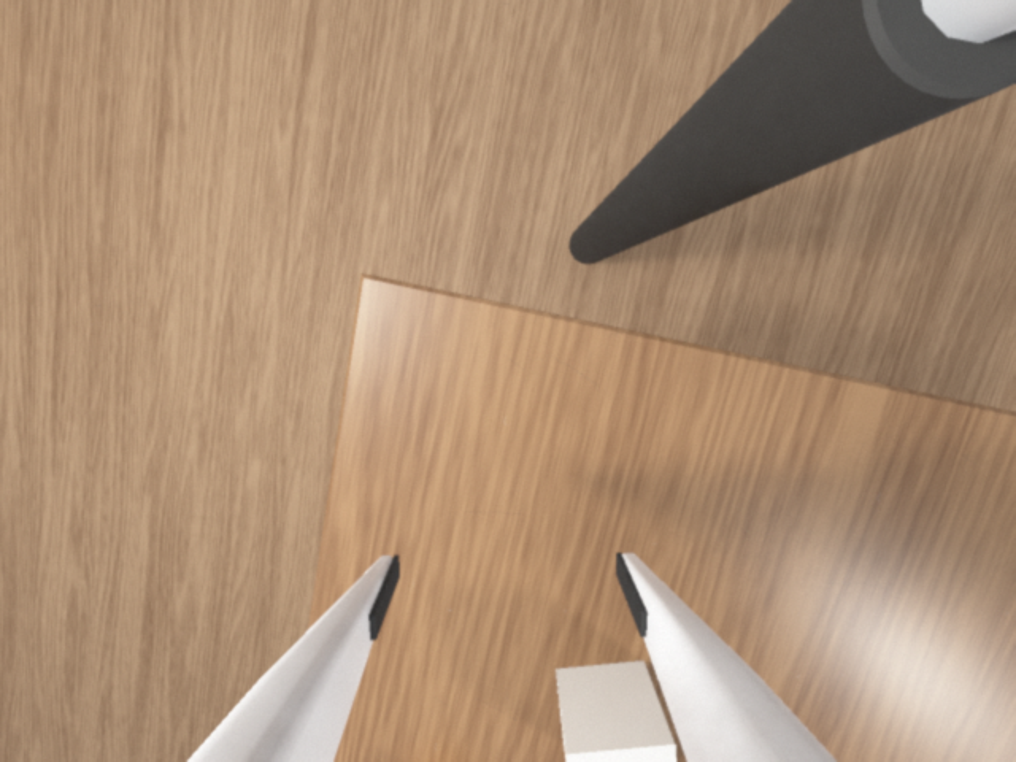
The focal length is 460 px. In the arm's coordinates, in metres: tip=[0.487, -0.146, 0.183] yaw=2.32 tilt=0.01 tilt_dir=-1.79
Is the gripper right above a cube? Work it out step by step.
Cube: at (611, 715)
Where the gripper would land: (508, 459)
Gap right in the image: about 0.048 m
Gap up in the image: about -0.117 m
Image right, in the arm's axes = (cos(yaw), sin(yaw)) = (cos(2.32), sin(2.32)) = (-0.681, 0.732)
Image up, in the arm's axes = (-sin(yaw), cos(yaw)) = (-0.732, -0.681)
Move = gap right * image right + gap up * image up = 0.048 * (-0.681, 0.732) + (-0.117) * (-0.732, -0.681) = (0.053, 0.115) m
Target = tip + move = (0.487, -0.146) + (0.053, 0.115) = (0.540, -0.031) m
Length of the move = sqrt(0.053^2 + 0.115^2) = 0.127 m
Lined up (within 0.02 m)? 0.127 >= 0.02, so no
